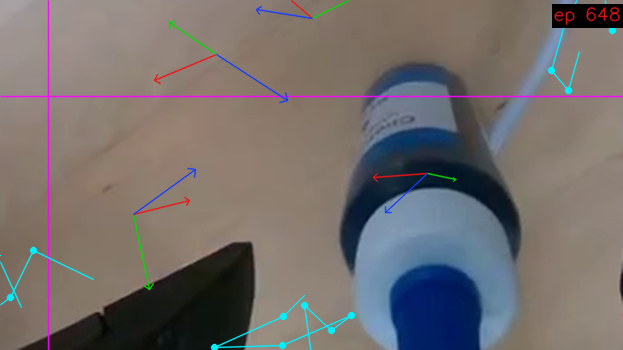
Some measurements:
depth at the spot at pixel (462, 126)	5 inches.
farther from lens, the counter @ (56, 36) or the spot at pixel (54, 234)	The spot at pixel (54, 234).
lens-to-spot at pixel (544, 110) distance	7 inches.
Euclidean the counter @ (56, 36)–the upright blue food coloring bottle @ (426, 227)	6 inches.
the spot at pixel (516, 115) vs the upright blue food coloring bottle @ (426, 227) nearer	The upright blue food coloring bottle @ (426, 227).
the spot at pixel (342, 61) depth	7 inches.
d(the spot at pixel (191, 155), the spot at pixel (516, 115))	4 inches.
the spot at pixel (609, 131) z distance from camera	7 inches.
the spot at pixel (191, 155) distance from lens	8 inches.
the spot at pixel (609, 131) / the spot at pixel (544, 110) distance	1 inch.
